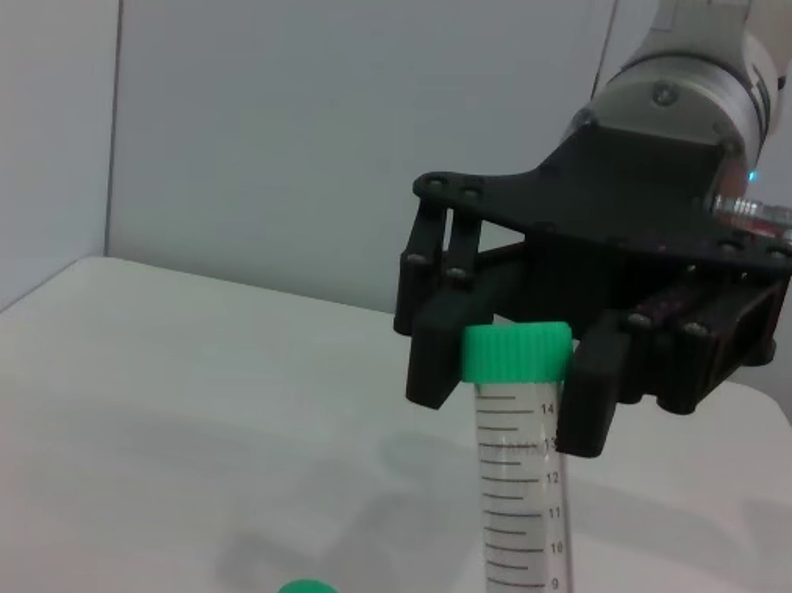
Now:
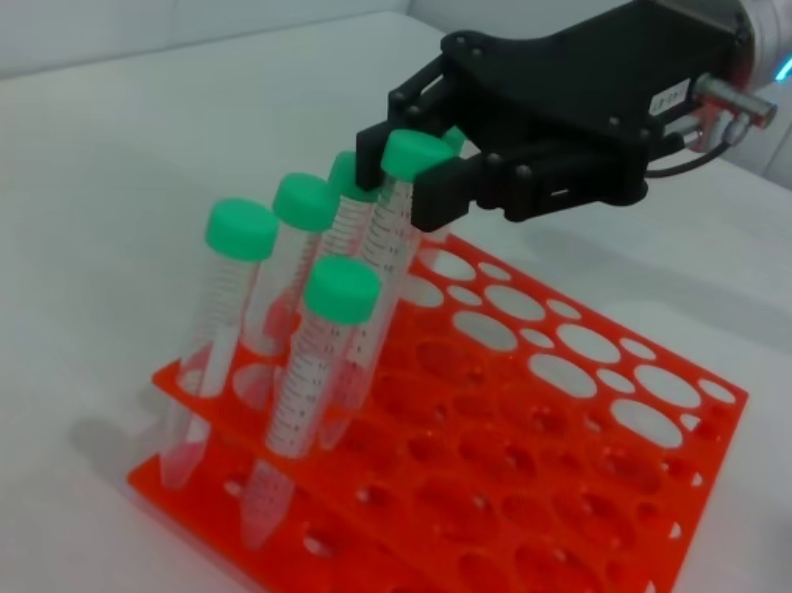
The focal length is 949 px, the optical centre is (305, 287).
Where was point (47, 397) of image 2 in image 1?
out of view
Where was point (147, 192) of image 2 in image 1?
out of view
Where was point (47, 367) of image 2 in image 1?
out of view
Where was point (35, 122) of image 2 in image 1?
out of view
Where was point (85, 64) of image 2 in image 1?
out of view
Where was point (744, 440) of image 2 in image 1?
out of view
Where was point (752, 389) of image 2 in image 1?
out of view
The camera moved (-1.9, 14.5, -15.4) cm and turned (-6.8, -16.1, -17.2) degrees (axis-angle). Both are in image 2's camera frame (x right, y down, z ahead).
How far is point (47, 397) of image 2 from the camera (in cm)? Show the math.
In image 1: out of view, so can't triangulate
Depth by eye: about 36.7 cm
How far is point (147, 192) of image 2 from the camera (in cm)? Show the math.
In image 1: out of view, so can't triangulate
Depth by eye: about 52.5 cm
